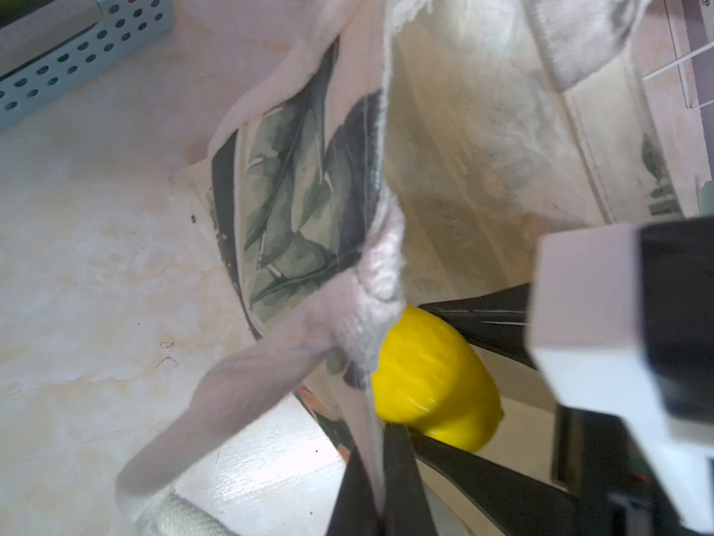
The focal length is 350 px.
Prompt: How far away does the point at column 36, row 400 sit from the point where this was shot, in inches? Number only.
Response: 10

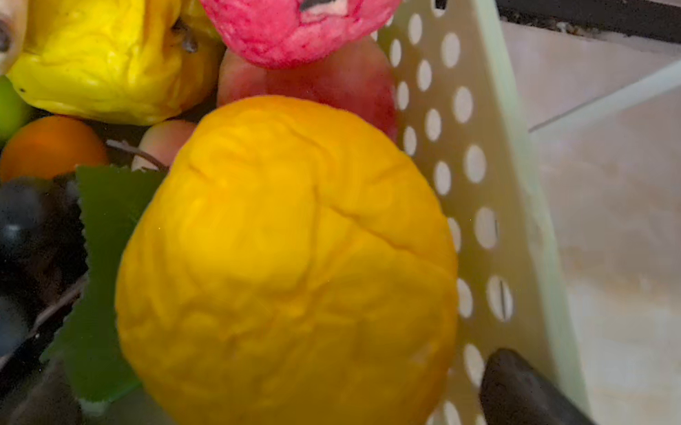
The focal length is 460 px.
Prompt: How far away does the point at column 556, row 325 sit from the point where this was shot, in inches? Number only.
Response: 4

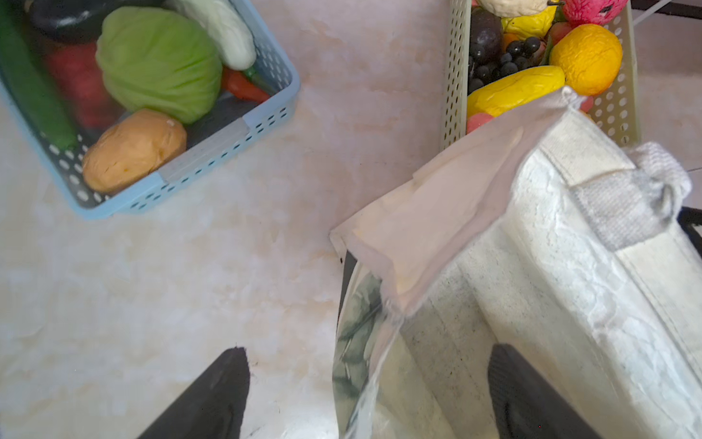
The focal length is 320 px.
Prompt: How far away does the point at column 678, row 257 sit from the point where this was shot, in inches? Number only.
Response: 6

